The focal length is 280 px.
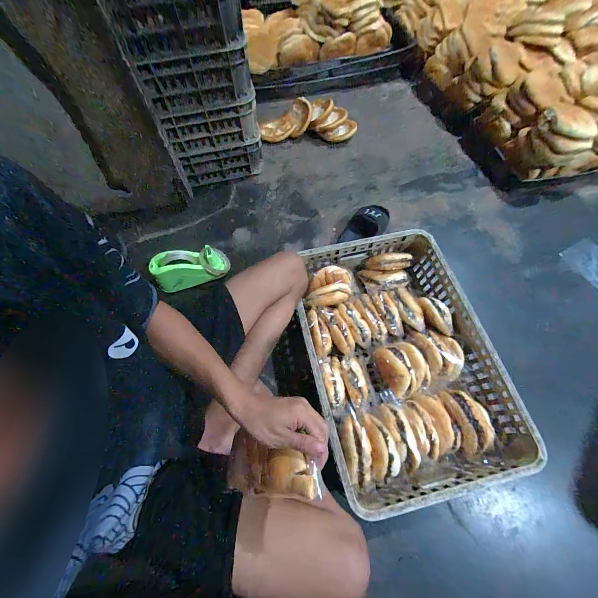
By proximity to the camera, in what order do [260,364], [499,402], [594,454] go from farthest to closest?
1. [594,454]
2. [499,402]
3. [260,364]

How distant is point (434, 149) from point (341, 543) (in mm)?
1470

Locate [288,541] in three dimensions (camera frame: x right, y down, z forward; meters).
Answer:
(-0.015, 0.346, 0.398)

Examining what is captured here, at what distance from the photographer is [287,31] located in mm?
1279

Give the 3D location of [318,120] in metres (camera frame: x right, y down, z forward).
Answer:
(0.083, -0.757, 1.188)

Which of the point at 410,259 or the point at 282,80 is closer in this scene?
the point at 410,259

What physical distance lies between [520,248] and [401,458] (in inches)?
36.32

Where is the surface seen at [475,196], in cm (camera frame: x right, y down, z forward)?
(72.4, -41.8, 114.5)

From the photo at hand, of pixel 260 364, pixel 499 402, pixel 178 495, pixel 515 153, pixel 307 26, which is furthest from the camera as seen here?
pixel 307 26

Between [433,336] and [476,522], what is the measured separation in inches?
17.70

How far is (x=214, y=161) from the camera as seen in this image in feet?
3.456

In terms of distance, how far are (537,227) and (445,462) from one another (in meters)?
0.968

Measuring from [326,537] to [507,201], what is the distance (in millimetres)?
1343

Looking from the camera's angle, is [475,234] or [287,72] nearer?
[475,234]

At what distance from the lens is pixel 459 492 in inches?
21.76

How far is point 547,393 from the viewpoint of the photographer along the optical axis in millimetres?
922

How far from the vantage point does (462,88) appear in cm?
119.8

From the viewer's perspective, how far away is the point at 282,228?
1067mm

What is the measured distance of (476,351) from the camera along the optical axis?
709 mm

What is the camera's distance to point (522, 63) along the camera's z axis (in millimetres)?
1020

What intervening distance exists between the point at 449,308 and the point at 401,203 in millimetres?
552

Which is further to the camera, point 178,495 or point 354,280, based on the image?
point 354,280

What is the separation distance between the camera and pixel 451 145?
125.1cm
